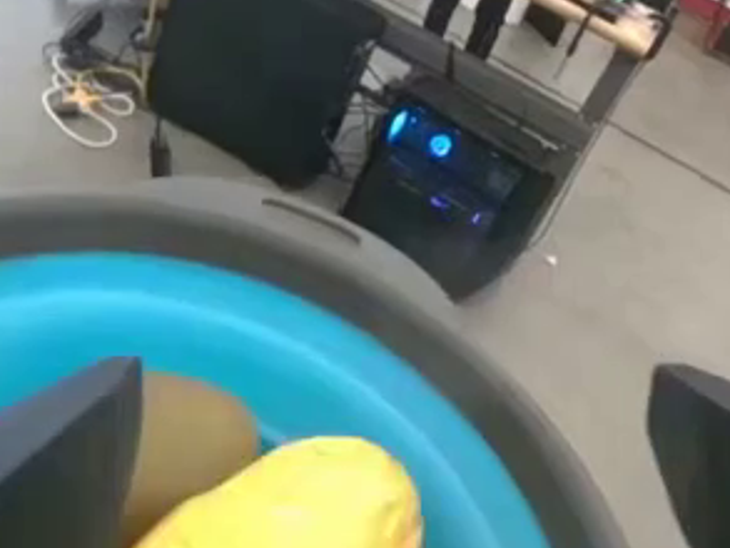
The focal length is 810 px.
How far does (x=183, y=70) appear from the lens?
242.2 cm

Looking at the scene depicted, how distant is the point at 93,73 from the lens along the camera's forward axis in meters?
2.53

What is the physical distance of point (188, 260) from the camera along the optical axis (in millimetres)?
231

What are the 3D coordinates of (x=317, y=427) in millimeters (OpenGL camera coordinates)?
(-13, -42, -223)

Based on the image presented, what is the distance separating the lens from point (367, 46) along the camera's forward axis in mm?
2306

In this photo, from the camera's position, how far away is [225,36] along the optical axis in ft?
7.70

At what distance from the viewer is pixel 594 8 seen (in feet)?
7.68

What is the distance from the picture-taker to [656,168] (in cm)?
413.3

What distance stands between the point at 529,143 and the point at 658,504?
100.4 centimetres

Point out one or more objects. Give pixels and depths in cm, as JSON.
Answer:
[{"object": "yellow oblong fruit", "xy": [267, 544], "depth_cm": 16.2}]

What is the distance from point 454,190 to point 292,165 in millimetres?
516

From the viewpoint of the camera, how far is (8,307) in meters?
0.20

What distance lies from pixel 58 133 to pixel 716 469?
236.2 cm

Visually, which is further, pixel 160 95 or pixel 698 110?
pixel 698 110

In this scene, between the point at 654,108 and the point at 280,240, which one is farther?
the point at 654,108

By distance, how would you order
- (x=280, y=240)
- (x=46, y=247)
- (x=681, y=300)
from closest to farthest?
(x=46, y=247) < (x=280, y=240) < (x=681, y=300)

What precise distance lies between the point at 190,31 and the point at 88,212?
2303mm

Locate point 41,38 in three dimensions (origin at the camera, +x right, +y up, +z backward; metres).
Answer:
(-1.081, 0.785, -2.623)
